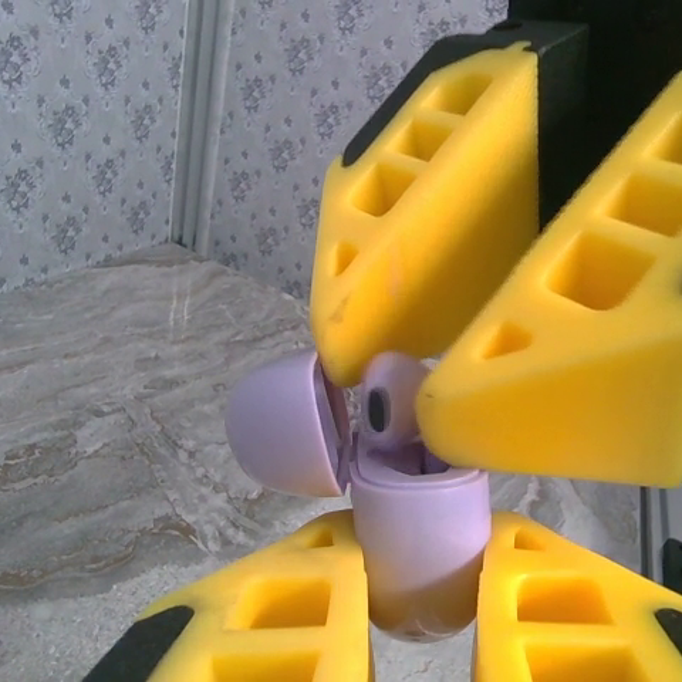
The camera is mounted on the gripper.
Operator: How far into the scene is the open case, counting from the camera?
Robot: 7.4 centimeters
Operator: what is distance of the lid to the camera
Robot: 7.6 centimeters
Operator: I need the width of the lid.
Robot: 1.5 centimeters
